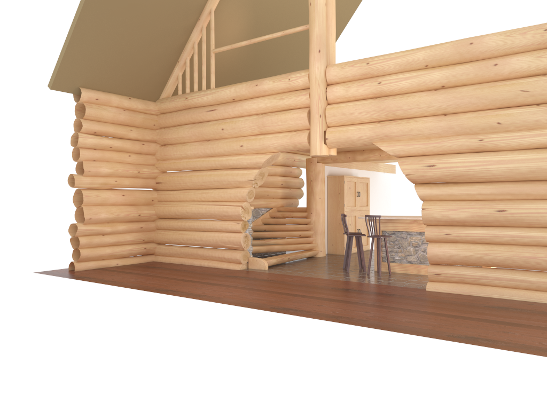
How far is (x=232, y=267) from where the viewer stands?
11414 mm

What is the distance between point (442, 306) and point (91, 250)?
26.9ft

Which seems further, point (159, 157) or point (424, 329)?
point (159, 157)

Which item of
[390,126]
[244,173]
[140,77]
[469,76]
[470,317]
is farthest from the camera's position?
[140,77]

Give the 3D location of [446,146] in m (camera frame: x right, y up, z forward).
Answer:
(3.10, 1.06, 8.47)

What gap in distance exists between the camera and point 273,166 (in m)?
14.5

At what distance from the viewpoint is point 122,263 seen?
1224 centimetres

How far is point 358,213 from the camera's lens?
15.1 m

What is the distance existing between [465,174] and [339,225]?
641 cm

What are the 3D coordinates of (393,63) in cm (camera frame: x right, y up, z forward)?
(230, 270, 906)

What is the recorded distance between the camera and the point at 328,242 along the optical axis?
14637mm

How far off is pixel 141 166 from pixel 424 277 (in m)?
7.70

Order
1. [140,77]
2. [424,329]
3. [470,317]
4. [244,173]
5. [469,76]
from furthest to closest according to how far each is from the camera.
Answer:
[140,77], [244,173], [469,76], [470,317], [424,329]

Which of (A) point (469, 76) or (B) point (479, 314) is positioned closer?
(B) point (479, 314)

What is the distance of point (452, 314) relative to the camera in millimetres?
6797

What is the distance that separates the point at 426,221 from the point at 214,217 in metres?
5.27

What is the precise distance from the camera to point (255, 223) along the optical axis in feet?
45.3

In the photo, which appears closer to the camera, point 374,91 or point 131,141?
point 374,91

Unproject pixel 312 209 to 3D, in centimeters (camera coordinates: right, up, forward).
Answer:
(115, -13, 1393)

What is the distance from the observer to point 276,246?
496 inches

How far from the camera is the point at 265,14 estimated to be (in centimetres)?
1360

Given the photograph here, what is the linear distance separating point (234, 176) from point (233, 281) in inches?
112

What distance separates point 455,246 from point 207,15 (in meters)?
8.32
